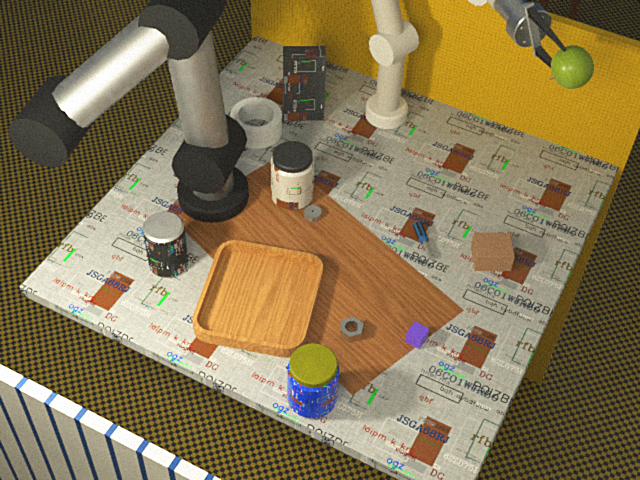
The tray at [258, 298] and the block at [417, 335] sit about 1 foot from each other.
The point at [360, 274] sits 6 feet from the camera.
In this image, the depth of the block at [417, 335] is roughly 5 feet.
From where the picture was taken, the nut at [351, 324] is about 6 feet away.
